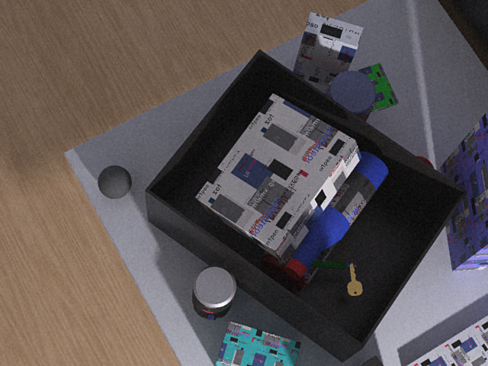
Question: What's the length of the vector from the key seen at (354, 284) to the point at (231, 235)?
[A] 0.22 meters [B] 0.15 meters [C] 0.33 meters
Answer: [A]

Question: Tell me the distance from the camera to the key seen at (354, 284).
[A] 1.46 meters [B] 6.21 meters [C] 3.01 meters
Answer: [A]

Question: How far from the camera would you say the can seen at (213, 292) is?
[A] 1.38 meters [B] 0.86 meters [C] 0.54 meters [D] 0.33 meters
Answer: [A]

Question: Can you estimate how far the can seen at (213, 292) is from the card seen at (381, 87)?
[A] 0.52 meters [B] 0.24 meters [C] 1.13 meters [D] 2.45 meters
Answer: [A]

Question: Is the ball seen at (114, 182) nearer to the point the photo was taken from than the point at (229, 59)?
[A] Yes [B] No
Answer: [A]

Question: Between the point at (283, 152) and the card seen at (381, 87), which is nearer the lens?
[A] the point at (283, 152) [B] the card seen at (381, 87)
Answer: [A]

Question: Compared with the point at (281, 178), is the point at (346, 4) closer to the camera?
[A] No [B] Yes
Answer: [A]

